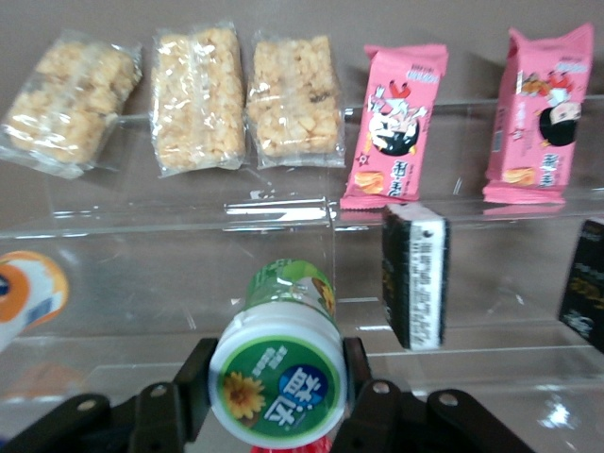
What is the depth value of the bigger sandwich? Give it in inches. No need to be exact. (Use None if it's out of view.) None
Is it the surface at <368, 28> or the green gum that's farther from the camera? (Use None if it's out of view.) the surface at <368, 28>
